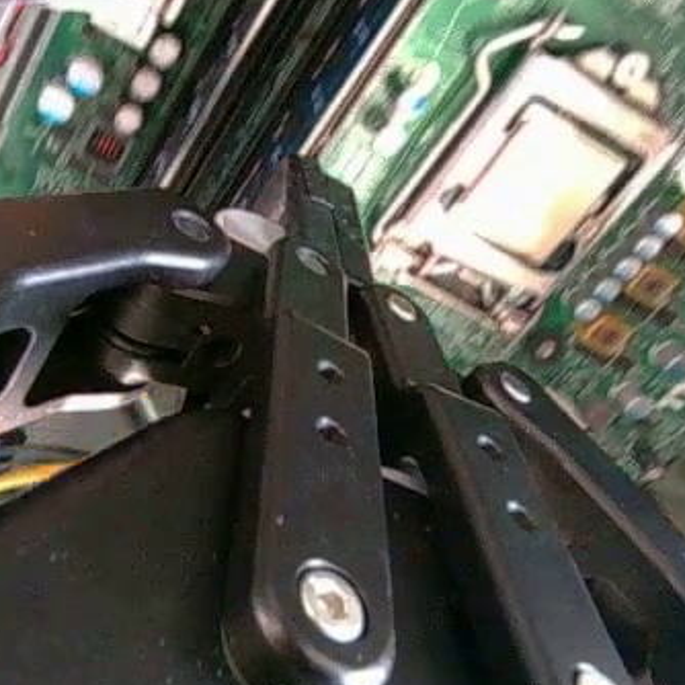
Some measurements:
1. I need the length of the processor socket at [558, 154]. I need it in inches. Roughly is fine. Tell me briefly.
Taking its longest dimension, the processor socket at [558, 154] measures about 3 in.
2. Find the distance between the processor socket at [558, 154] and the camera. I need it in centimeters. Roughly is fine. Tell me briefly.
The camera is separated from the processor socket at [558, 154] by 19 cm.
